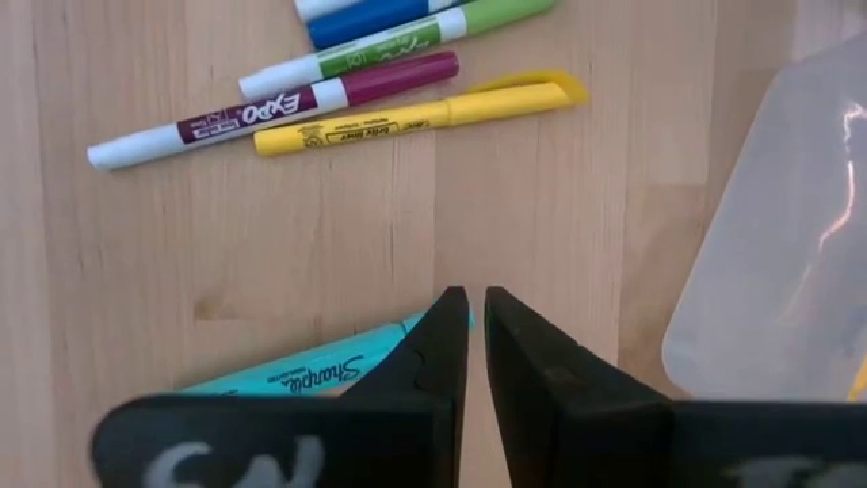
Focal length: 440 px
Distance from the claw tips to the teal marker at 293,376 is estimated at 0.084 metres.
